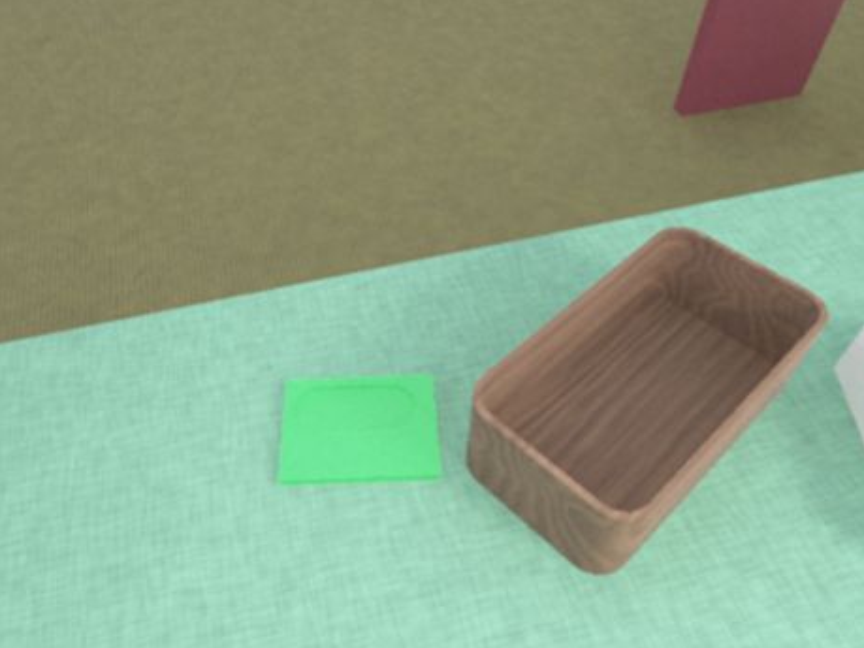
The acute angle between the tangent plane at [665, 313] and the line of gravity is 89 degrees.
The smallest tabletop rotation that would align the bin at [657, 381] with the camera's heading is 44 degrees.
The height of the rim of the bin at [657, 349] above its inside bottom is 8.7 centimetres.
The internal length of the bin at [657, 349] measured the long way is 27.8 centimetres.
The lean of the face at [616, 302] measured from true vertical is 0 degrees.
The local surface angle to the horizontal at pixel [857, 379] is 90 degrees.
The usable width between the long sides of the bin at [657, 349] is 14.4 centimetres.
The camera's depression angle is 49 degrees.
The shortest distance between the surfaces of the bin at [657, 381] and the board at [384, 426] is 2.2 centimetres.
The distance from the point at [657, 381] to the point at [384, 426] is 25.2 centimetres.
